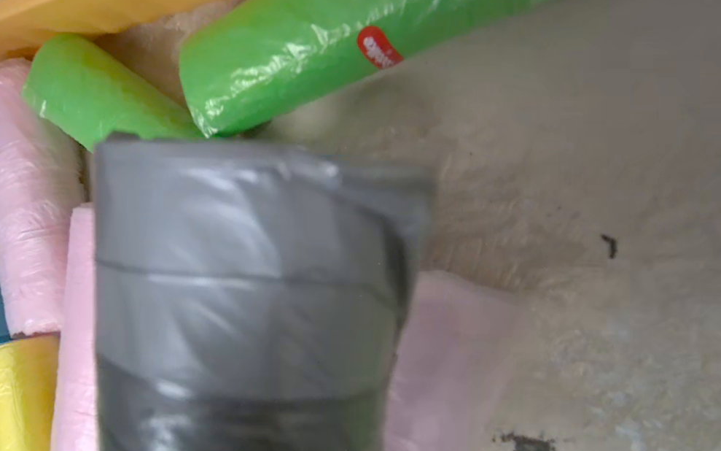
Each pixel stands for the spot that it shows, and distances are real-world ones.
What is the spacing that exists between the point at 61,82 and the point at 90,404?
0.145 metres

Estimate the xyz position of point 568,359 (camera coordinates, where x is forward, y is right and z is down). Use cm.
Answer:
(18.7, 6.5, 4.2)

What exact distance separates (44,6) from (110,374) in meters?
0.190

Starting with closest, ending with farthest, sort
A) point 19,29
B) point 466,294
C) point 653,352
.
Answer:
point 466,294 → point 653,352 → point 19,29

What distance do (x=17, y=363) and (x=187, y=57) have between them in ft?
0.557

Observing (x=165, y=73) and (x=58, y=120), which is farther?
(x=165, y=73)

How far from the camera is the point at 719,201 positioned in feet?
0.592

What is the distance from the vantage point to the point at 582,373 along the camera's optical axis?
0.608 ft

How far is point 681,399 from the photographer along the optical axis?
0.178 meters

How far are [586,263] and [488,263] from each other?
0.093ft

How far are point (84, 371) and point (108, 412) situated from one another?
0.152 m

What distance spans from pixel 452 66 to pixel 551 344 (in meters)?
0.099

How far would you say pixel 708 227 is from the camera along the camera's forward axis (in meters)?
0.180

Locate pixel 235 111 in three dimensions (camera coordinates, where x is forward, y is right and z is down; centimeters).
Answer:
(19.5, -5.1, -4.3)

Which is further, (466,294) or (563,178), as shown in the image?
(563,178)

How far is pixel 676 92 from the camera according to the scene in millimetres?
186

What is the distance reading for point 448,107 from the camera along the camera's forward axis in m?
0.203

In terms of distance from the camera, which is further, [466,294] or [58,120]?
[58,120]

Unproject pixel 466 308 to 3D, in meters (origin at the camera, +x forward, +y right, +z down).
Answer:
(0.152, 0.028, 0.022)

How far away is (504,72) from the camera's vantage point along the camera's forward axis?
0.200 m

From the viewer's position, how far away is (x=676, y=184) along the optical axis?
183 millimetres

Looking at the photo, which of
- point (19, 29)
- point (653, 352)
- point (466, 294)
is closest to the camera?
point (466, 294)

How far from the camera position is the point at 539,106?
0.640 feet
